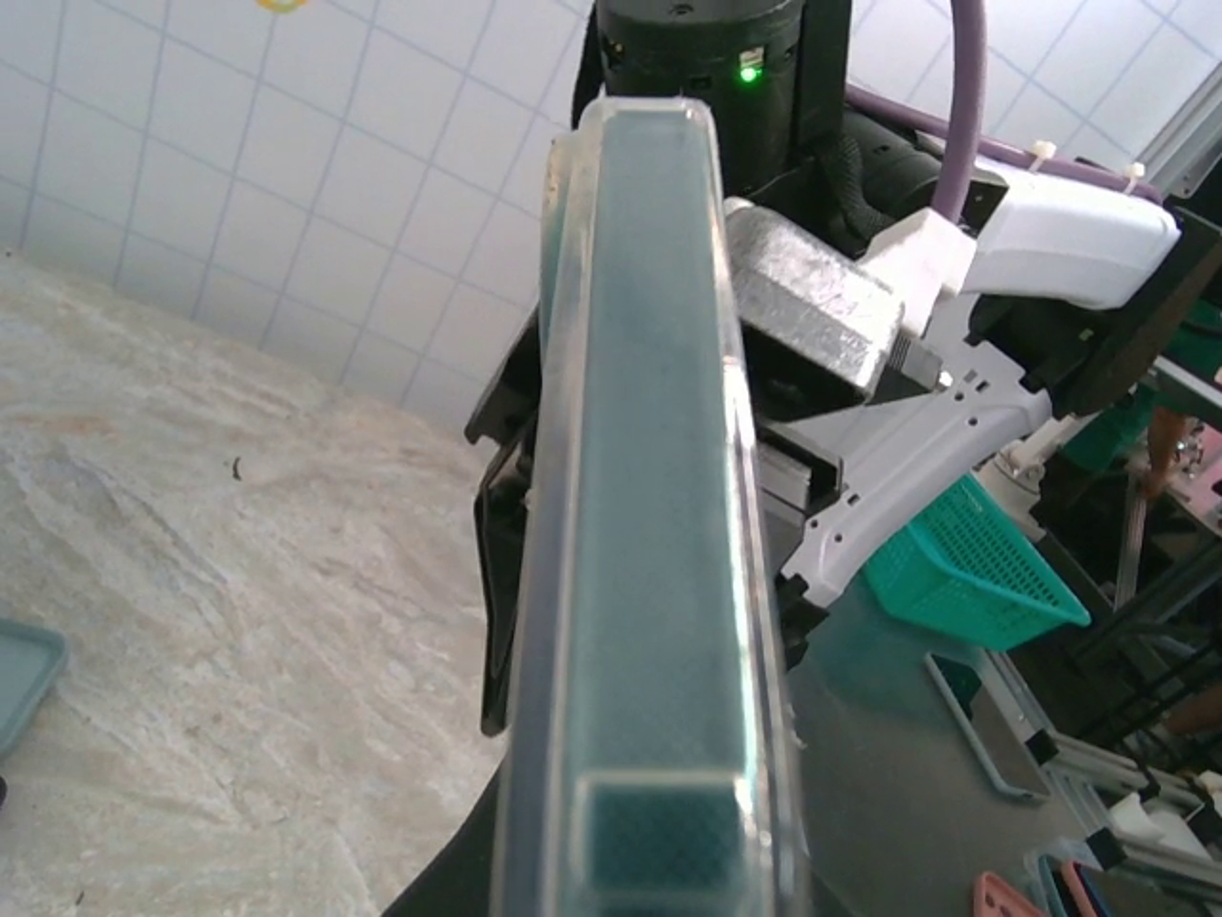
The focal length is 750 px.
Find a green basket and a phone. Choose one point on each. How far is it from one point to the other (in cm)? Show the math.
Green basket: at (951, 574), depth ≈ 79.5 cm
Phone: at (1007, 763), depth ≈ 73.6 cm
Difference in the image plane ≈ 18.2 cm
Depth difference = 79.5 − 73.6 = 5.9 cm
Total distance = √(difference in the image plane² + depth difference²) = √(18.2² + 5.9²) = 19.1 cm
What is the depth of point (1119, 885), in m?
0.650
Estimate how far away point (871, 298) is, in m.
0.148
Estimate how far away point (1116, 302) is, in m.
0.401
